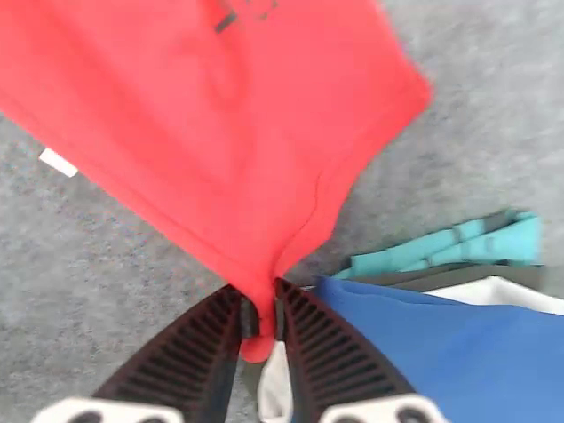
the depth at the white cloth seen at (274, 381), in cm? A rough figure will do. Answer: 19 cm
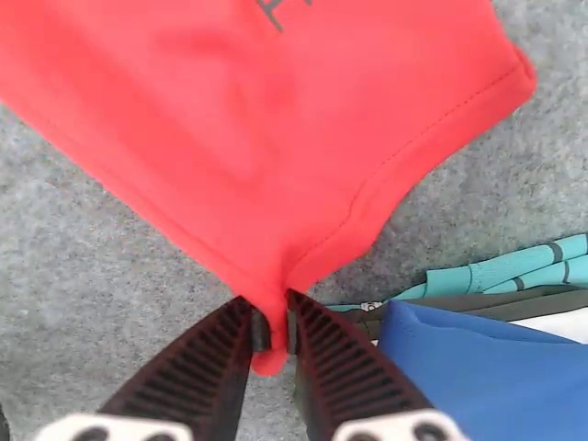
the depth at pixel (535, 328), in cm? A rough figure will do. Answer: 18 cm
